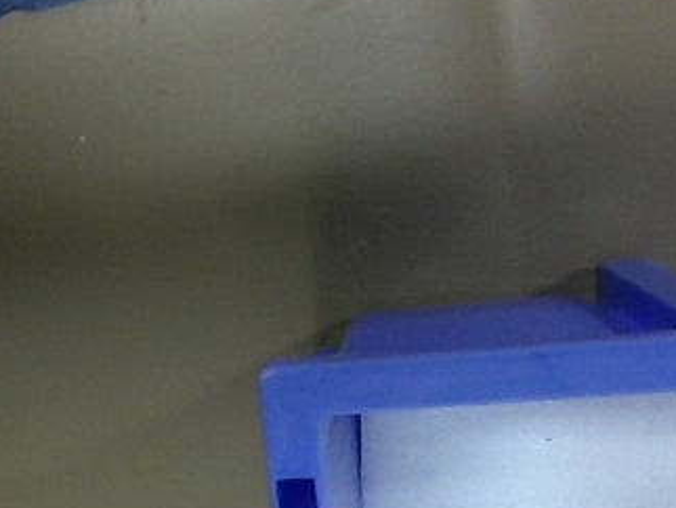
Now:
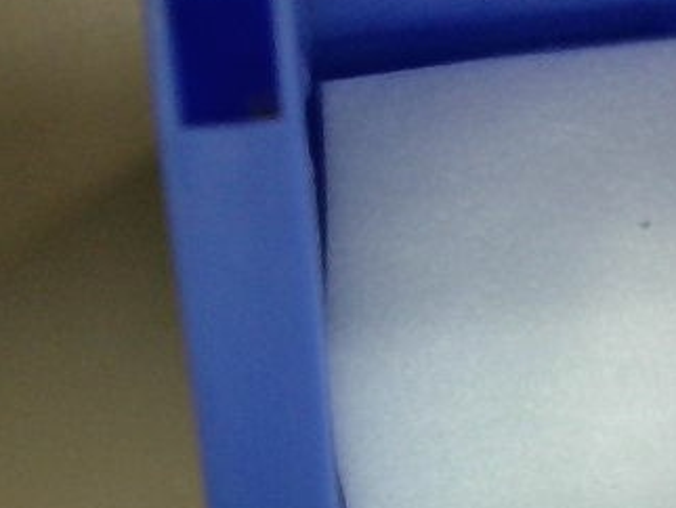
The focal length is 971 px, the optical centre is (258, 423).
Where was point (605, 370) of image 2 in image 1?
out of view
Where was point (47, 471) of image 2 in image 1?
out of view
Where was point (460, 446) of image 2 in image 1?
out of view
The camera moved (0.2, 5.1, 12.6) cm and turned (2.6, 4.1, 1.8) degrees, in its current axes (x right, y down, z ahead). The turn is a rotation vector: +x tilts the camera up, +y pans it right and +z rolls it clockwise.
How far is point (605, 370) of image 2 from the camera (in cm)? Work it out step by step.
Match in image 1: out of view, so can't triangulate
Depth by eye ≈ 20.2 cm
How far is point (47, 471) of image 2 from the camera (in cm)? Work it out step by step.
Match in image 1: out of view, so can't triangulate
Depth by eye ≈ 23.2 cm
